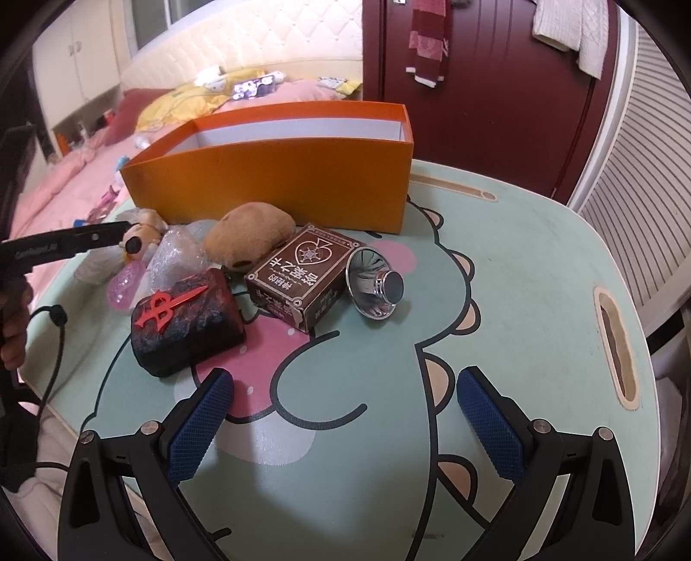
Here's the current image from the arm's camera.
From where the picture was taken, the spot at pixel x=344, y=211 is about 0.169 m away.
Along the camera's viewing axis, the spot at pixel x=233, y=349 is 0.125 m out.
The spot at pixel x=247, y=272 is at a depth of 0.144 m.
